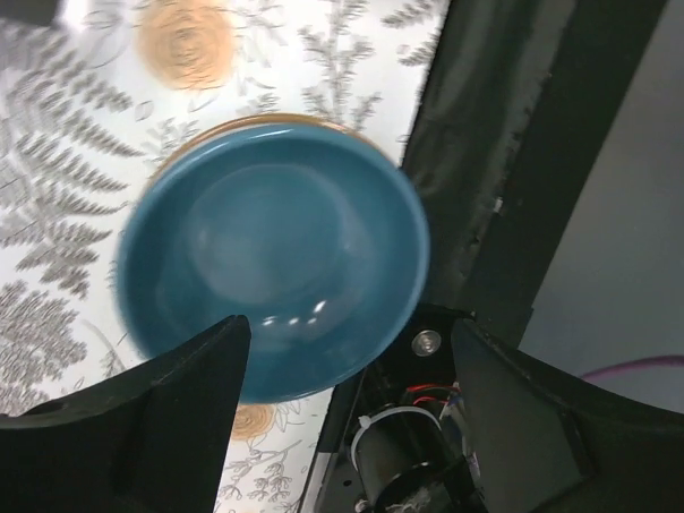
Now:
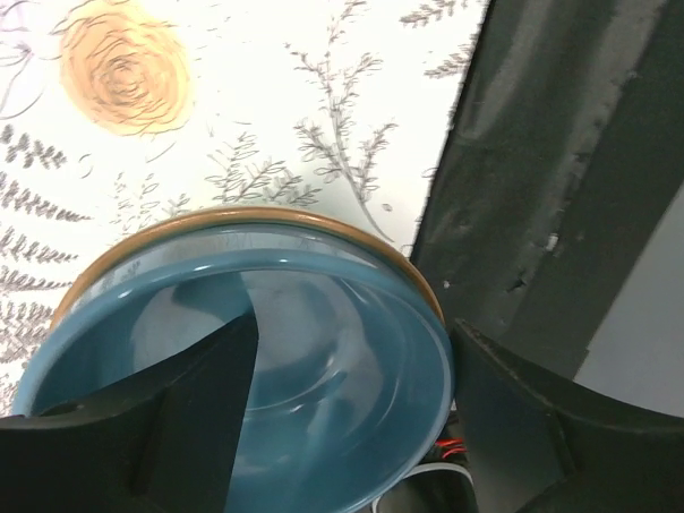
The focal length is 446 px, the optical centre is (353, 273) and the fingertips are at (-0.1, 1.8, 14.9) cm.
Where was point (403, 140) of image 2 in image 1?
[385, 111]
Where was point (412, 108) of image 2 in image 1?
[391, 86]
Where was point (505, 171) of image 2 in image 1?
[461, 143]
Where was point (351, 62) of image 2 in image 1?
[349, 48]
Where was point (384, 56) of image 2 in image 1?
[373, 45]
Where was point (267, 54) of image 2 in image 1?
[289, 37]
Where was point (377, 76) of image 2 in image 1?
[367, 60]
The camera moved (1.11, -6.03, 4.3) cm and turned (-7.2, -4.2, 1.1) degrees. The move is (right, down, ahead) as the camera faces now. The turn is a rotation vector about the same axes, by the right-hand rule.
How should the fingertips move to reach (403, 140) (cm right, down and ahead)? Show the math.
Same point in image 1: (385, 111)
Lens distortion: small
With the camera's turn undone = (385, 111) rotated by (7.2, 4.2, -1.1) degrees = (417, 42)
Disparity in y = 42 - 140 = -98 px
Pixels from centre = 42 - 273 = -231 px
Depth = (focal length × move down - pixels from centre × move ahead) / disparity = (446 × (-6.03) - (-231) × 4.3) / (-98) = (-2689.38 - (-993.3)) / (-98) = -1696.08 / (-98) = 17.3 cm
Right of the camera = (x - centre x) × depth / focal length = (403 - 353) × 17.3 / 446 = 1.9 cm
Down from the camera = (y - centre y) × depth / focal length = (140 - 273) × 17.3 / 446 = -5.2 cm
From the fingertips = (right, down, depth) - fingertips = (1.9, -5.2, 17.3) - (-0.1, 1.8, 14.9) = (2.0, -7.0, 2.4) cm
Between the fingers? no
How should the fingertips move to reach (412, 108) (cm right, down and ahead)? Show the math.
Same point in image 1: (391, 86)
Lens distortion: small
With the camera's turn undone = (391, 86) rotated by (7.2, 4.2, -1.1) degrees = (423, 13)
Disparity in y = 13 - 108 = -95 px
Pixels from centre = 13 - 273 = -260 px
Depth = (focal length × move down - pixels from centre × move ahead) / disparity = (446 × (-6.03) - (-260) × 4.3) / (-95) = (-2689.38 - (-1118)) / (-95) = -1571.38 / (-95) = 16.5 cm
Right of the camera = (x - centre x) × depth / focal length = (412 - 353) × 16.5 / 446 = 2.2 cm
Down from the camera = (y - centre y) × depth / focal length = (108 - 273) × 16.5 / 446 = -6.1 cm
From the fingertips = (right, down, depth) - fingertips = (2.2, -6.1, 16.5) - (-0.1, 1.8, 14.9) = (2.3, -7.9, 1.6) cm
Between the fingers? no
